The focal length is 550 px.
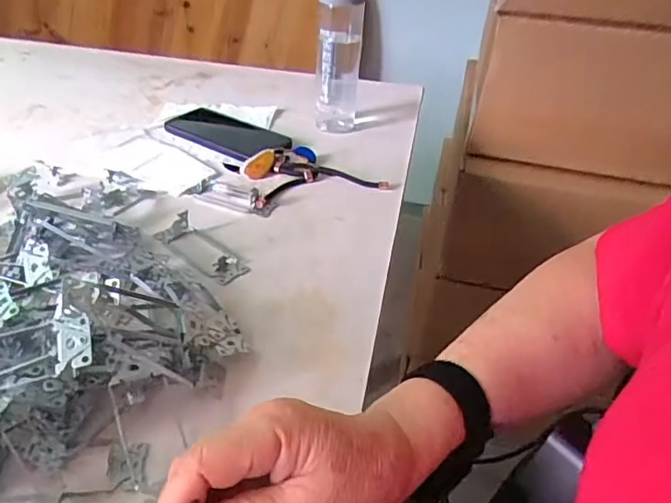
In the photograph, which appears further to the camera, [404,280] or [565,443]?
[404,280]

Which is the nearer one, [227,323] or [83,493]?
[83,493]

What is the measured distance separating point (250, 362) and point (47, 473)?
14.8cm

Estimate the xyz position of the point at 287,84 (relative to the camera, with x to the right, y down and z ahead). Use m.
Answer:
(-0.076, -0.264, 0.870)

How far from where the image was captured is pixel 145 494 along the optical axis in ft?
1.019

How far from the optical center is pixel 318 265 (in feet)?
1.672

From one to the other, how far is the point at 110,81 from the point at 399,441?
2.446ft

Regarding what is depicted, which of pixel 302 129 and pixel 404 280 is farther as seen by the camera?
pixel 404 280

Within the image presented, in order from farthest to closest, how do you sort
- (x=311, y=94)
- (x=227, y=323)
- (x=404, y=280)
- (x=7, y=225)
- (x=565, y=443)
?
(x=404, y=280), (x=311, y=94), (x=7, y=225), (x=227, y=323), (x=565, y=443)

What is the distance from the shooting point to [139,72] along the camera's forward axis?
86.0 centimetres

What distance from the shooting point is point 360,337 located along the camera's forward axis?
44.5 centimetres

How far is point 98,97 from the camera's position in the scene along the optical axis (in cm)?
79.0

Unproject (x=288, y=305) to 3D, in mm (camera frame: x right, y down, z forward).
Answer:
(-40, 46, 468)

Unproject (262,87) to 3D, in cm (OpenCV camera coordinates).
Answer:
(-11.5, -25.9, 86.6)

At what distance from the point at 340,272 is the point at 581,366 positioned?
8.41 inches

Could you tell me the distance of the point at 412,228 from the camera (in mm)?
1279

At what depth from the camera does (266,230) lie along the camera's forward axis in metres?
0.548

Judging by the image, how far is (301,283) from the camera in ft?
1.622

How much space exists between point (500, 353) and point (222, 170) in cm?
39.8

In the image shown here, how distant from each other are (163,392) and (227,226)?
20.8 centimetres

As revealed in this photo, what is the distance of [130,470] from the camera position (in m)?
0.331

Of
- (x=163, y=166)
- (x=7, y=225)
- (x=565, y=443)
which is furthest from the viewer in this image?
(x=163, y=166)

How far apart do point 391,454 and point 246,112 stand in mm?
569
